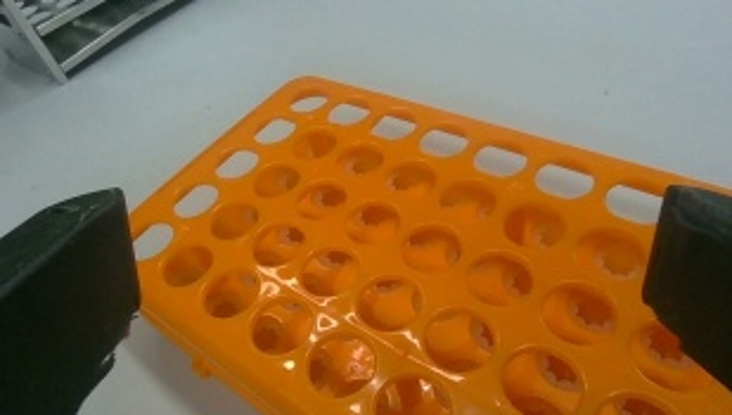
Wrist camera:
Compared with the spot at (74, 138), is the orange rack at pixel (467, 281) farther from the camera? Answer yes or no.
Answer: No.
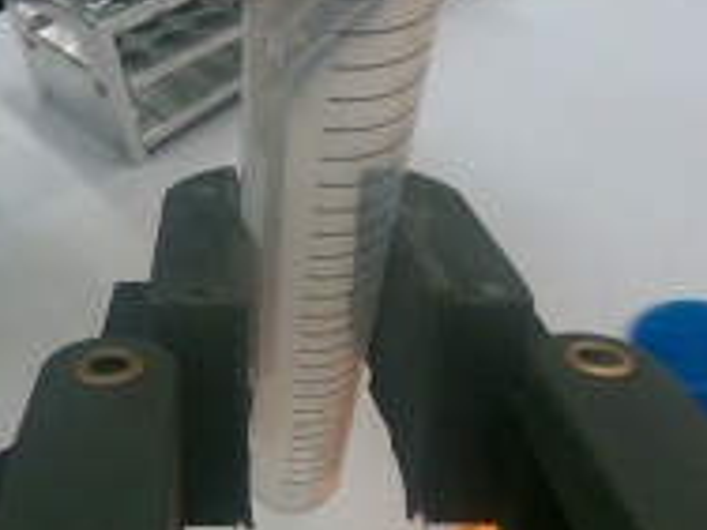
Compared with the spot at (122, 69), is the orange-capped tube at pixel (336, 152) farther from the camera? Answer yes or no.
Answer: No.
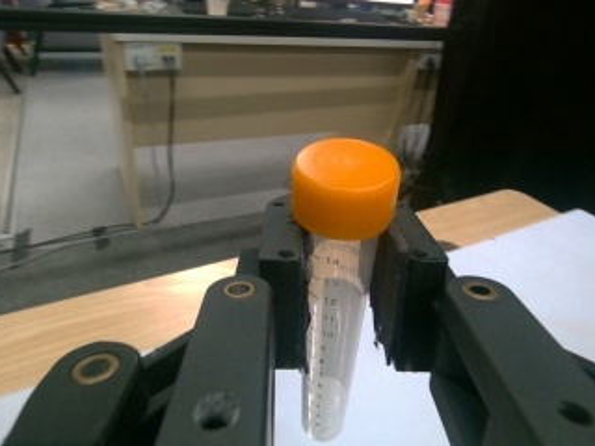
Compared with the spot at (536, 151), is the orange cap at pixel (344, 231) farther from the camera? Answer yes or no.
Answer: No.
